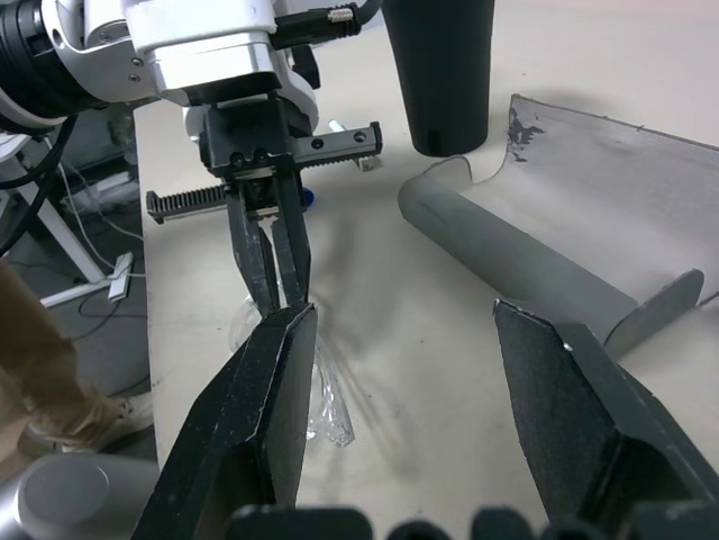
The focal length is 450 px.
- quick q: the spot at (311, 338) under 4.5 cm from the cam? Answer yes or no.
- no
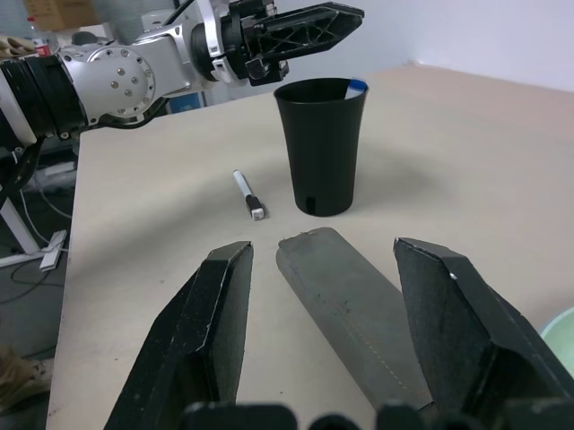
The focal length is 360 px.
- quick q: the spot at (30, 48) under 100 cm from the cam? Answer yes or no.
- no
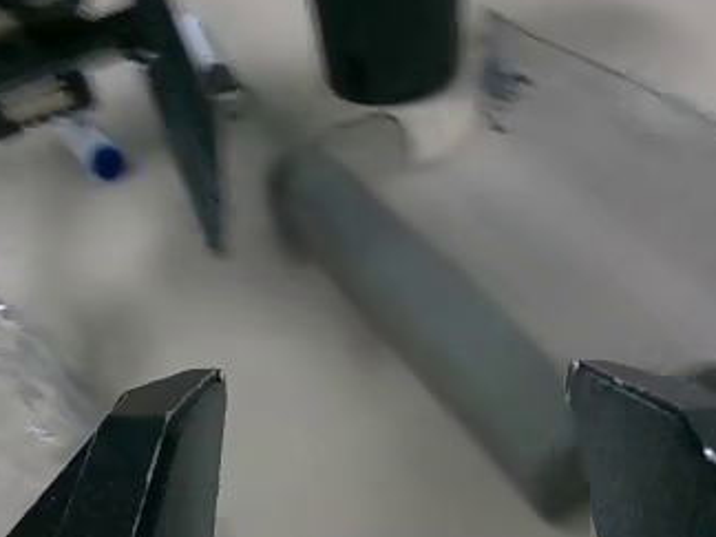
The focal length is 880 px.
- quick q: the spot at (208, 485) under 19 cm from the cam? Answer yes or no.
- yes
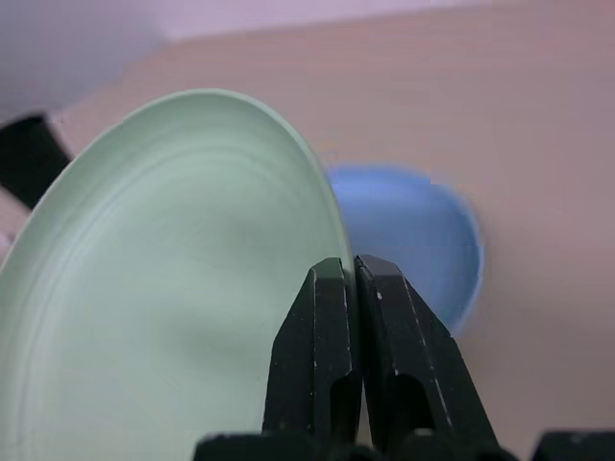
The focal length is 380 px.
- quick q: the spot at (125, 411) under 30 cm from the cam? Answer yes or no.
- yes
